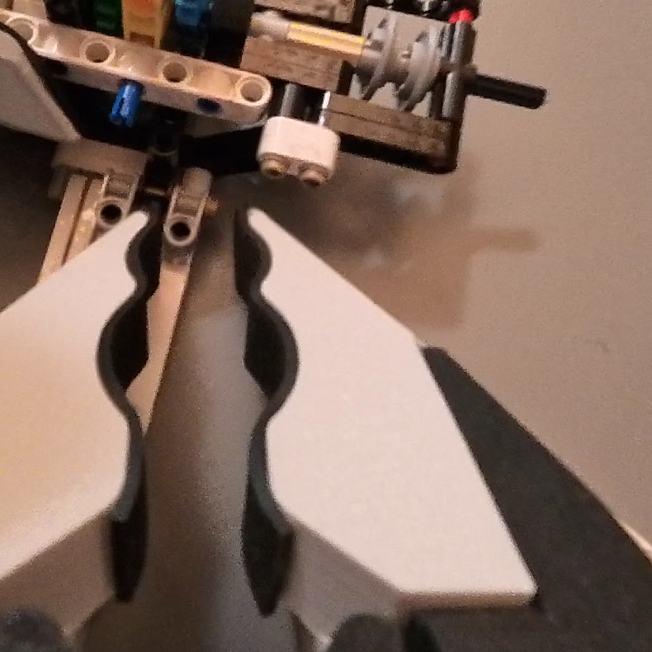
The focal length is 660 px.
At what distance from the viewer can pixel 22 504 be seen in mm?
68

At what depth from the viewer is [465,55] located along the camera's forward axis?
0.142m

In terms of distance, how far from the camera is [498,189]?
17.2 centimetres

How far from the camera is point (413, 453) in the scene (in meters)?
0.082

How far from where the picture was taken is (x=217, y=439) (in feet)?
0.492

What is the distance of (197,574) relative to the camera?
0.143 metres

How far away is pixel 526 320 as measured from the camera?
0.164 meters

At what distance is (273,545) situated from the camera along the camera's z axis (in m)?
0.076
